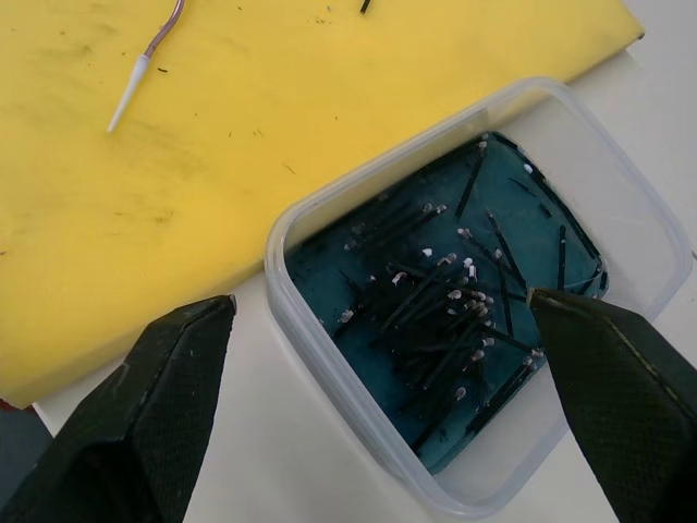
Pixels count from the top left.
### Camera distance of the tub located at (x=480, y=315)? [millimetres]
Somewhere near 229 mm.

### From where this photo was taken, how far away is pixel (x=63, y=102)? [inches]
Approximately 7.5 in.

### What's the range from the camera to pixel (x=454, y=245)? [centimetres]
Close to 23.7 cm.

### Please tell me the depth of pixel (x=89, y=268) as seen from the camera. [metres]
0.174 m from the camera.

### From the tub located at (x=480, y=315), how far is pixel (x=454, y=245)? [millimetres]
Around 40 mm.

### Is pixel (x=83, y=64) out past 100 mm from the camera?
yes

